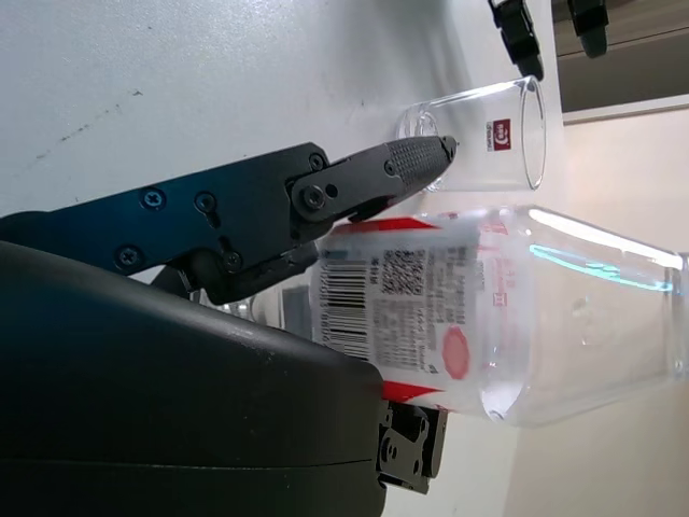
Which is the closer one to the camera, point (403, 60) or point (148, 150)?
point (148, 150)

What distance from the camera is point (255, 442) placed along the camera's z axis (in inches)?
2.49

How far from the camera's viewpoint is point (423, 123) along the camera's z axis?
0.264 m

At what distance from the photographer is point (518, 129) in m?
0.225

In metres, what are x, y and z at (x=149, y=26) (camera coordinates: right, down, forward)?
(-0.068, -0.077, 0.139)

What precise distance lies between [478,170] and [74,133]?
0.201 m

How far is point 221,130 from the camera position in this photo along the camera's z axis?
163 mm

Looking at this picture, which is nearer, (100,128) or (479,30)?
(100,128)

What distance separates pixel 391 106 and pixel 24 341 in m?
0.245

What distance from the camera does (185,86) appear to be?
151 millimetres

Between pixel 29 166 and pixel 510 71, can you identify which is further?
pixel 510 71

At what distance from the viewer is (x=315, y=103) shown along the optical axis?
8.11 inches

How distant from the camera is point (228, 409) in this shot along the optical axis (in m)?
0.061

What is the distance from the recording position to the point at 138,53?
13.7 centimetres

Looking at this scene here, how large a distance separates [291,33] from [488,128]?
4.57 inches

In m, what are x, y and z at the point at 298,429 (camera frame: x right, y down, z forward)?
(-0.009, 0.028, 0.069)

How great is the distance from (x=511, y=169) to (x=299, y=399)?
209 millimetres
